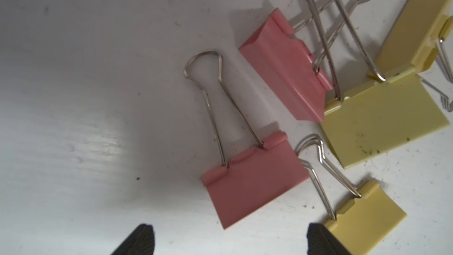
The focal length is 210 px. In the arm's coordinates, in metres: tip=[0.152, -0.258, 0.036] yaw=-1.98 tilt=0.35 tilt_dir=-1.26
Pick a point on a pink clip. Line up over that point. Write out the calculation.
Pink clip: pixel (277, 55)
Going straight down, the gripper lands at: (223, 207)
Error right in the picture ≈ 0.025 m
Error up in the picture ≈ 0.072 m
Picture right, in the arm's axes = (cos(yaw), sin(yaw)) = (cos(-1.98), sin(-1.98)) = (-0.398, -0.917)
Picture up, in the arm's axes = (-sin(yaw), cos(yaw)) = (0.917, -0.398)
Move = error right × picture right + error up × picture up = 0.025 × (-0.398, -0.917) + 0.072 × (0.917, -0.398) = (0.056, -0.052) m
New position = tip + move = (0.152, -0.258) + (0.056, -0.052) = (0.208, -0.310) m
Distance to move = √(0.056² + (-0.052)²) = 0.076 m
Lined up already (within 0.02 m)? 0.076 ≥ 0.02, so no
